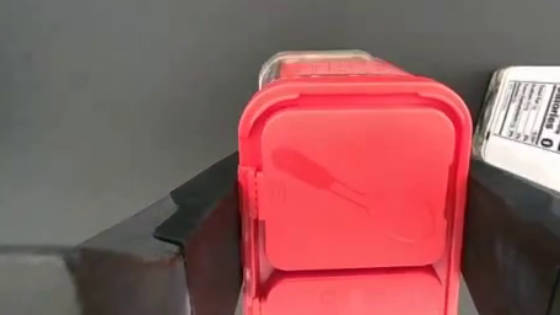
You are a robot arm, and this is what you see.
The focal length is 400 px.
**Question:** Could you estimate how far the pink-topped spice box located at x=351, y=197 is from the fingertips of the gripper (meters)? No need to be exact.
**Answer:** 0.03 meters

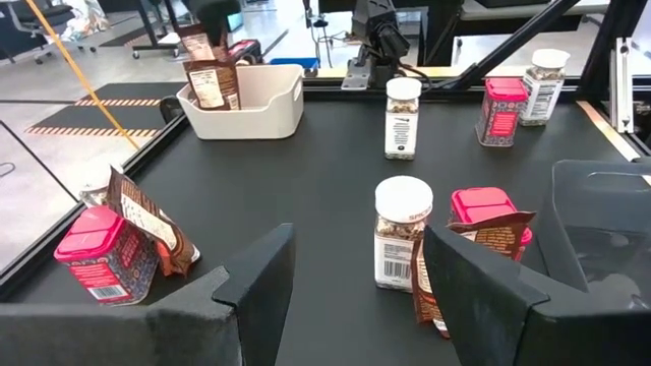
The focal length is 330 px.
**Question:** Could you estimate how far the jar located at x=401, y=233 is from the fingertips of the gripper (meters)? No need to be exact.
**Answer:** 0.16 meters

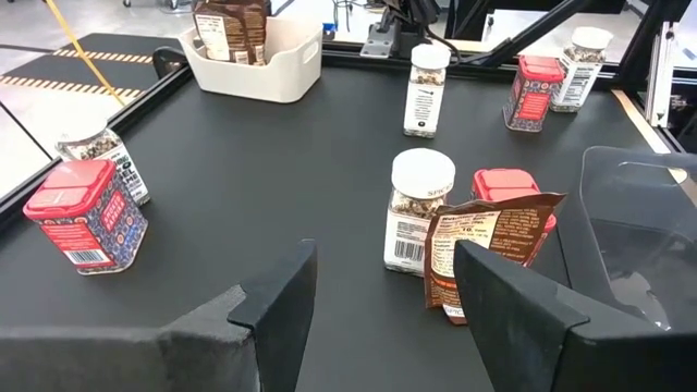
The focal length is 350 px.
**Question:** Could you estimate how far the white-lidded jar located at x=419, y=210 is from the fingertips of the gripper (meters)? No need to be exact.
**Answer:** 0.15 meters

